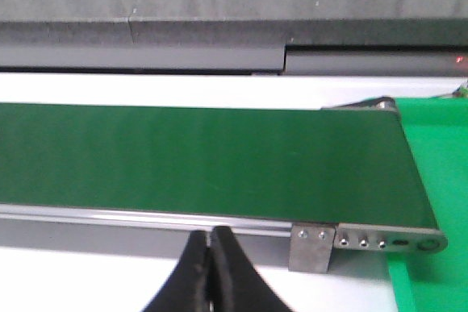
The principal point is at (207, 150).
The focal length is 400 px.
[request] Find x, y, z, in centimetres, such that the metal bracket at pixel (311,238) is at the fingertip point plus (x, y, z) along the camera axes x right, y down, z forward.
[reply] [8.1, 3.9, 20.6]
